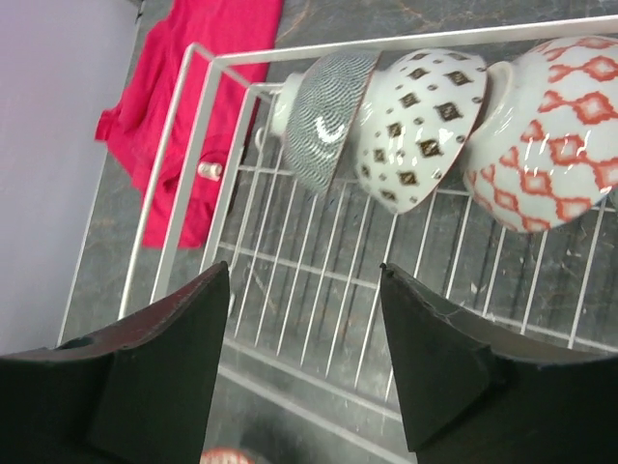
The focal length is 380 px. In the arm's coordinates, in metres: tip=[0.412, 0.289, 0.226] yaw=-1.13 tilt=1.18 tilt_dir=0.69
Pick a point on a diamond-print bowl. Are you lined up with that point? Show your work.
Diamond-print bowl: at (539, 161)
Going straight down, the gripper lands at: (430, 297)
Error right in the picture ≈ 0.088 m
Error up in the picture ≈ 0.058 m
Picture right, in the arm's axes = (cos(yaw), sin(yaw)) = (cos(-1.13), sin(-1.13)) = (0.427, -0.904)
Picture up, in the arm's axes = (-sin(yaw), cos(yaw)) = (0.904, 0.427)
Move = error right × picture right + error up × picture up = 0.088 × (0.427, -0.904) + 0.058 × (0.904, 0.427) = (0.090, -0.055) m
Target = tip + move = (0.412, 0.289) + (0.090, -0.055) = (0.502, 0.234) m
Distance to move = √(0.090² + (-0.055)²) = 0.105 m
Lined up (within 0.02 m)? 0.105 ≥ 0.02, so no
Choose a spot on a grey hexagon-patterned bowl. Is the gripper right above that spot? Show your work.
Grey hexagon-patterned bowl: at (333, 86)
Going straight down, the gripper lands at: (430, 297)
Error right in the picture ≈ -0.017 m
Error up in the picture ≈ 0.126 m
Picture right, in the arm's axes = (cos(yaw), sin(yaw)) = (cos(-1.13), sin(-1.13)) = (0.427, -0.904)
Picture up, in the arm's axes = (-sin(yaw), cos(yaw)) = (0.904, 0.427)
Move = error right × picture right + error up × picture up = -0.017 × (0.427, -0.904) + 0.126 × (0.904, 0.427) = (0.107, 0.069) m
Target = tip + move = (0.412, 0.289) + (0.107, 0.069) = (0.519, 0.358) m
Distance to move = √(0.107² + 0.069²) = 0.127 m
Lined up (within 0.02 m)? 0.127 ≥ 0.02, so no
